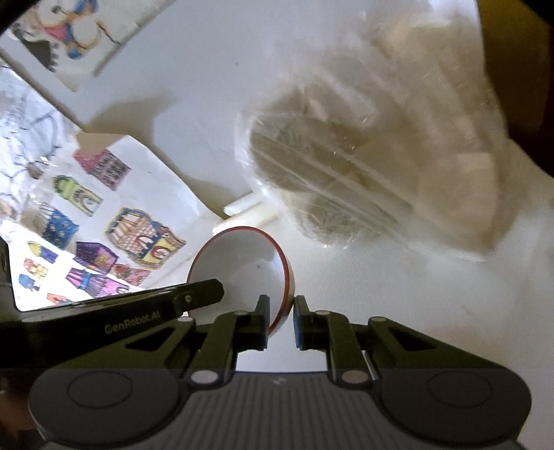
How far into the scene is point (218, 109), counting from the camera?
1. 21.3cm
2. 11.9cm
1.
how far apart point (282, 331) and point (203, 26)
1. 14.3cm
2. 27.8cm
2.
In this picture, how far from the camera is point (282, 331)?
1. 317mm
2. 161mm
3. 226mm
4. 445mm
3.
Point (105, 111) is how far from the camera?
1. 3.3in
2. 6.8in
2.
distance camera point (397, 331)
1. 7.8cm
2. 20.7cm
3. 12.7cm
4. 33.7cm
1.
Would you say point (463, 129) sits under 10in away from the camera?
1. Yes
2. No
1.
